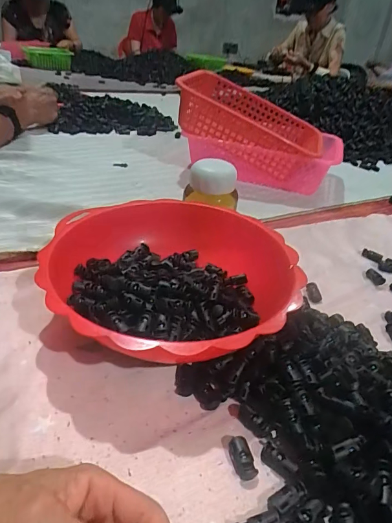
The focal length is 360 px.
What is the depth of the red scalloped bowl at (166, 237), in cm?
37.2
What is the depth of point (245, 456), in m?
0.253
